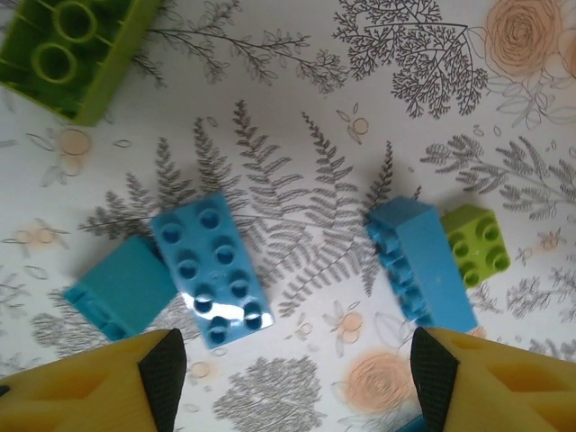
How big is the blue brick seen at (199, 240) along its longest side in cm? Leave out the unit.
6.2
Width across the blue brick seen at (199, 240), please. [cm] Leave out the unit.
3.2
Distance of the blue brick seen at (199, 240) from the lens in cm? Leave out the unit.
14.3
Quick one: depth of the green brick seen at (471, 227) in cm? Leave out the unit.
16.2
